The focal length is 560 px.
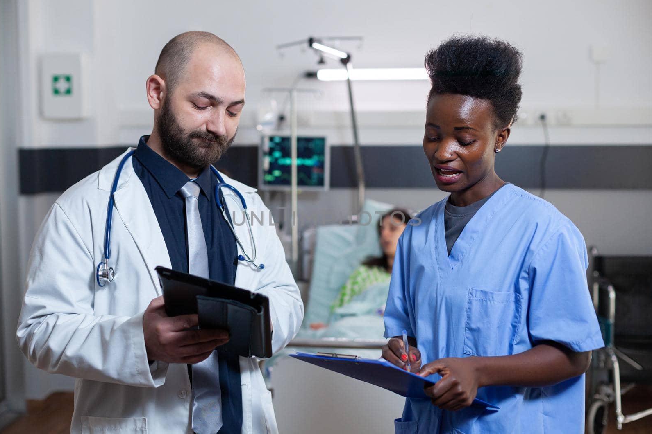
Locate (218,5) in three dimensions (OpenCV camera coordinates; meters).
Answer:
(-0.46, -0.90, 2.37)

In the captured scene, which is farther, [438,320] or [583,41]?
[583,41]

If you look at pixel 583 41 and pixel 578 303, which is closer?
pixel 578 303

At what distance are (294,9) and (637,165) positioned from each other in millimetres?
1922

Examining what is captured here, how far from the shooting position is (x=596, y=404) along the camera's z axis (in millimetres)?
2299

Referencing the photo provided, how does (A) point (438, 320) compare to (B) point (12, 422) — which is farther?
(B) point (12, 422)

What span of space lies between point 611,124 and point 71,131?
2.79 meters

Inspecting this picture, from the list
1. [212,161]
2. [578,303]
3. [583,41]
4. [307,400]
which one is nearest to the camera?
[578,303]

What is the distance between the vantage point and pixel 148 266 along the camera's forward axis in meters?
1.05

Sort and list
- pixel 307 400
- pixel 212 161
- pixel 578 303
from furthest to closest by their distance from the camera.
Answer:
1. pixel 307 400
2. pixel 212 161
3. pixel 578 303

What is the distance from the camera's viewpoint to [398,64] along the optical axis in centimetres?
278

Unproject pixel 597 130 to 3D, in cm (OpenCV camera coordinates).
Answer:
(142, -45, 292)

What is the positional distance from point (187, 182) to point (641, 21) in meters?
2.52

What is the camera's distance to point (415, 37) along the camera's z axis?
2.55m

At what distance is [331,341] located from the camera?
1755 mm

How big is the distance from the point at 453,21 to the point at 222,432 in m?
1.41

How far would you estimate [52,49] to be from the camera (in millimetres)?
2863

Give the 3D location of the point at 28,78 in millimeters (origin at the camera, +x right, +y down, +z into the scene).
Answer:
(-1491, -693, 2793)

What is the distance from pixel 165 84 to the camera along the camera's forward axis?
3.79 feet

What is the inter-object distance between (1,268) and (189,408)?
2.16 metres

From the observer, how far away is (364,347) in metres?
1.75

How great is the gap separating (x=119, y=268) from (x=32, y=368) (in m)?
2.16

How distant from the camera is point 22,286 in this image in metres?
2.84
